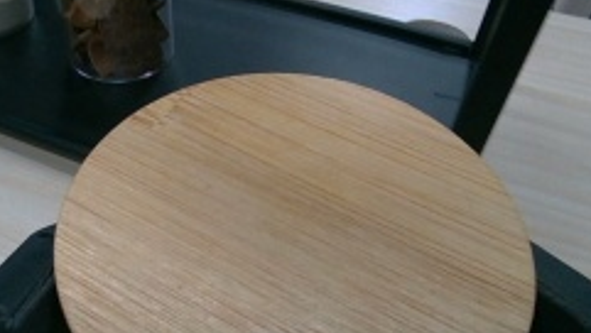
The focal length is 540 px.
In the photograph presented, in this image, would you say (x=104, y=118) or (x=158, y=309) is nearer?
(x=158, y=309)

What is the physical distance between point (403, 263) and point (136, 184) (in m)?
0.035

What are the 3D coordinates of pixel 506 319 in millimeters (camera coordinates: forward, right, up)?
(62, 23, -17)

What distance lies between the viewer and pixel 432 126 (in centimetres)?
8.2

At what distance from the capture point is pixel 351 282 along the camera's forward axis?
0.063 metres

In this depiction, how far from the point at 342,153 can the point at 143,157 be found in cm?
2.7

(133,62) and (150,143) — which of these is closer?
(150,143)

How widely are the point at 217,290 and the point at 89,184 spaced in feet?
0.076

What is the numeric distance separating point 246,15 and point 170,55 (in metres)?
0.075

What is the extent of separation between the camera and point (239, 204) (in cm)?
6.8

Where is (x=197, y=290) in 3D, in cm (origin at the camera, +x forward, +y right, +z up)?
(6.0, -1.1, -1.4)

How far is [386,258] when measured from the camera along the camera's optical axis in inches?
2.58

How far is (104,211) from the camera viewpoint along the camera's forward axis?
0.065 meters

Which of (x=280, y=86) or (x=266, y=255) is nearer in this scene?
(x=266, y=255)

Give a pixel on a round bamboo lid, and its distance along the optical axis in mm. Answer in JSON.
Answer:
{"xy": [295, 263], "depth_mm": 64}

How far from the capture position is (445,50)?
1.181 ft

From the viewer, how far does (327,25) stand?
0.371 meters

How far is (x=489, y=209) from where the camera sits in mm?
73
